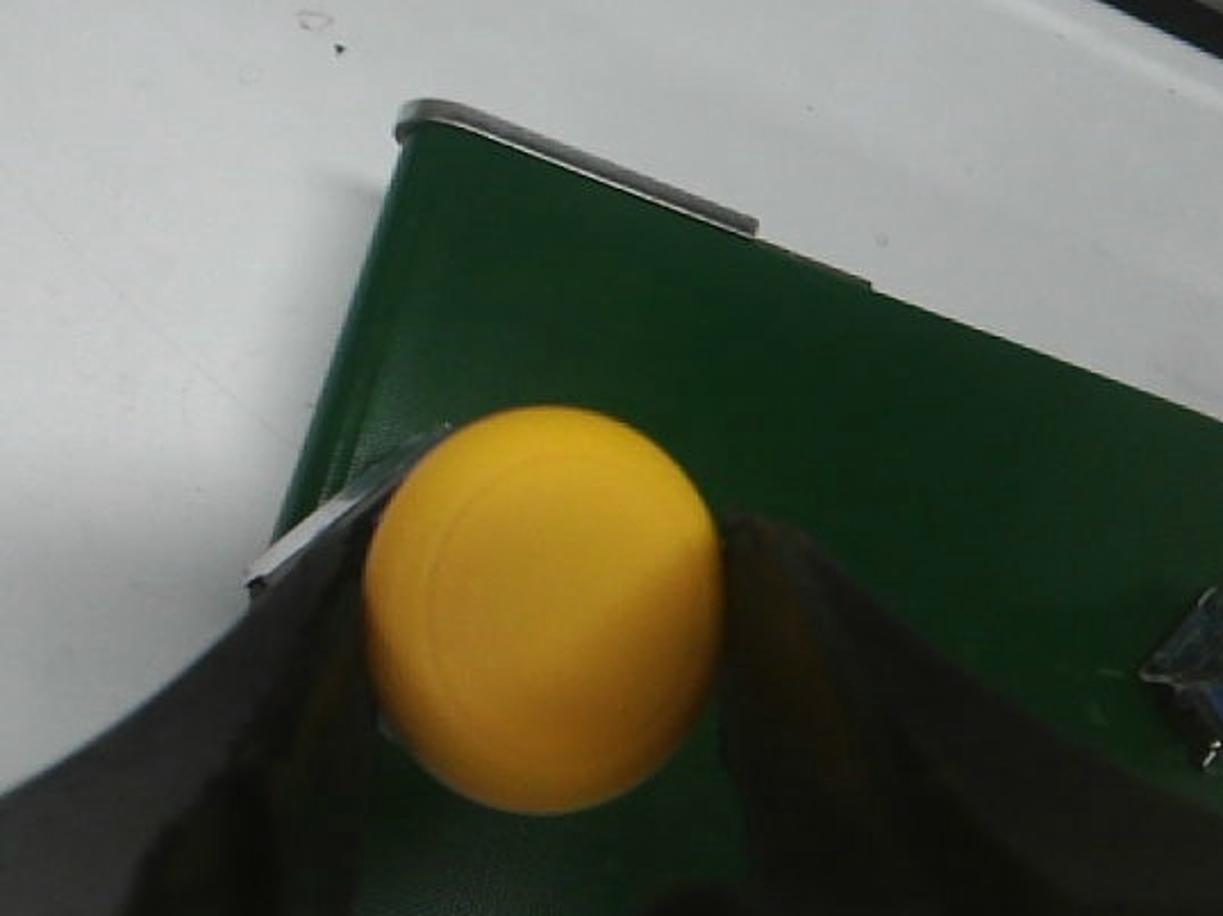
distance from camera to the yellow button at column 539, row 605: 11.1 cm
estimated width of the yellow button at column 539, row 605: 3.7 cm
